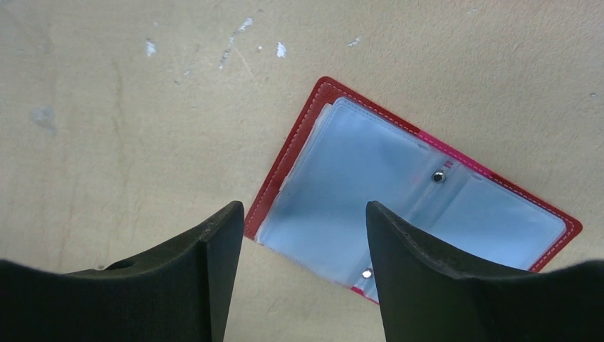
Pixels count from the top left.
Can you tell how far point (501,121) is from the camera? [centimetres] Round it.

16

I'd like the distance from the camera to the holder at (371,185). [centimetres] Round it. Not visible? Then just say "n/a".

17

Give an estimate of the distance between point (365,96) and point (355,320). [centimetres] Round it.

14

